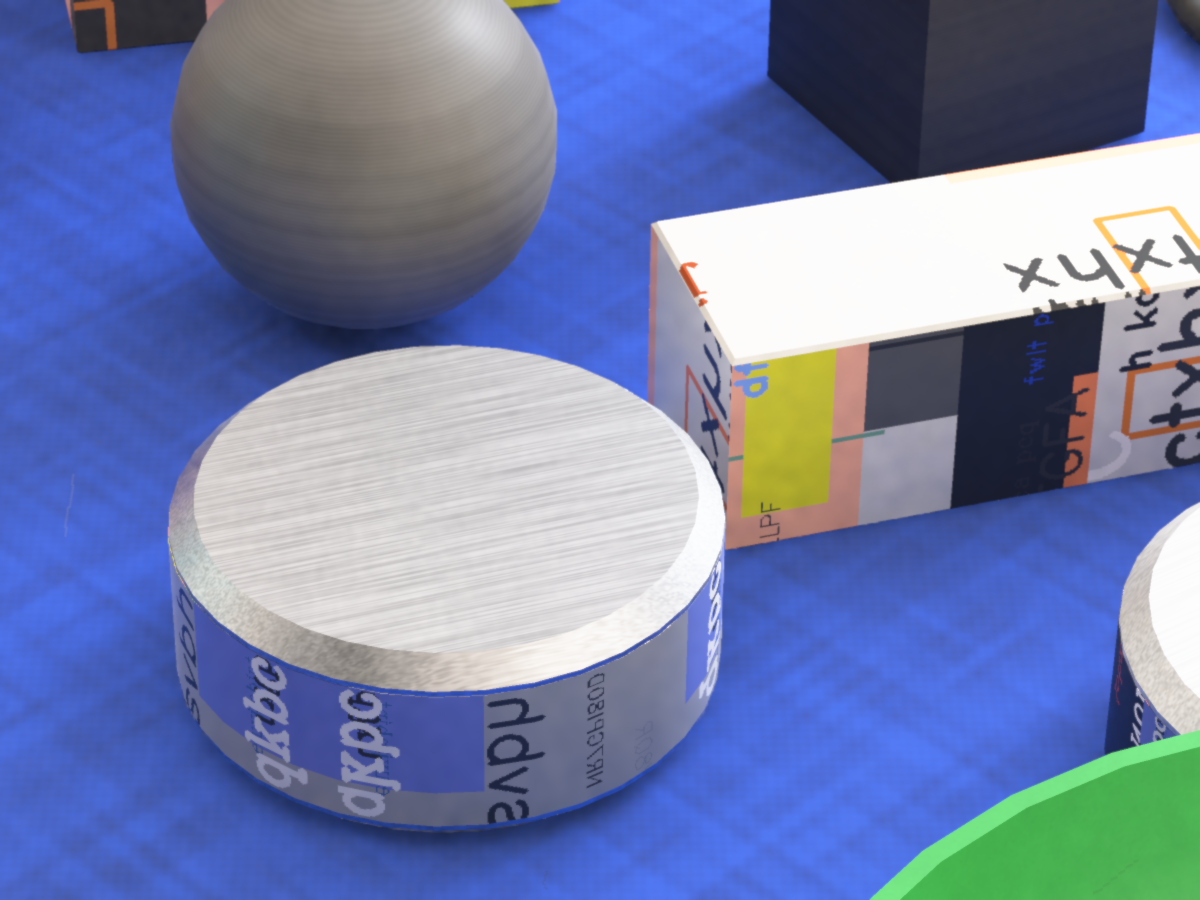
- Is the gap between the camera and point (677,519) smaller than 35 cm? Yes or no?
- No
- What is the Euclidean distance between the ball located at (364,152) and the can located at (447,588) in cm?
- 9.9 cm
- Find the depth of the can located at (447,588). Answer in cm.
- 60.7 cm
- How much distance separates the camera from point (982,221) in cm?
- 68.1 cm
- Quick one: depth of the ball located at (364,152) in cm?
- 67.6 cm
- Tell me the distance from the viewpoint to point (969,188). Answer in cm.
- 68.9 cm
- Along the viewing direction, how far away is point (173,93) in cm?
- 78.3 cm
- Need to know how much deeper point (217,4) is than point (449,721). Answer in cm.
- 19.5 cm
